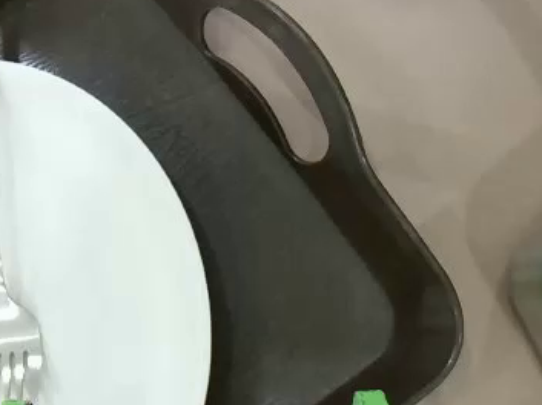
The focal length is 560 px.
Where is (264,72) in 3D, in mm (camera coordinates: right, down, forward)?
(-2, -61, 259)

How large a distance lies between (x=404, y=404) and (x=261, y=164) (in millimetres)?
119

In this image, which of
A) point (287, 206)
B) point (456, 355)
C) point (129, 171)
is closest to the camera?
point (456, 355)

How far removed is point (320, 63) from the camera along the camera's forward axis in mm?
227

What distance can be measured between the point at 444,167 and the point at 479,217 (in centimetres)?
2.8

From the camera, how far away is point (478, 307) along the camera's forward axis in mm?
241

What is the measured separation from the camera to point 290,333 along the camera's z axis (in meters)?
0.235

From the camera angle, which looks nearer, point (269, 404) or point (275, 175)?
point (269, 404)

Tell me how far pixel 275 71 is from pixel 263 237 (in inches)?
3.11

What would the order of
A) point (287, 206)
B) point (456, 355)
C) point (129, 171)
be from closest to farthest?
point (456, 355) < point (129, 171) < point (287, 206)

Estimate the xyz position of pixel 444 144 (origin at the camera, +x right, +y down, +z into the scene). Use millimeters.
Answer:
(82, -28, 255)

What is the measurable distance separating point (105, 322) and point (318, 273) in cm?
9.3

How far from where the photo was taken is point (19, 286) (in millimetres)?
224

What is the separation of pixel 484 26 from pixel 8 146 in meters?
0.242

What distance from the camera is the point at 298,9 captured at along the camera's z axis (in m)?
0.267

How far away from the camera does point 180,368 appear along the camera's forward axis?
21.0cm

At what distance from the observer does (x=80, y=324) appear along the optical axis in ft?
0.721

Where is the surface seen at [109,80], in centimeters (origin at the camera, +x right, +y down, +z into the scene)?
(-7.6, -6.0, 25.6)

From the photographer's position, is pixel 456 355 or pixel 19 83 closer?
pixel 456 355

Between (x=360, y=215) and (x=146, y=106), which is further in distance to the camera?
(x=146, y=106)

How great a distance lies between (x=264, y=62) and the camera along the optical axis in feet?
0.854

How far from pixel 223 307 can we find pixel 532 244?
0.142 metres

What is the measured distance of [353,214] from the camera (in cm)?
23.4
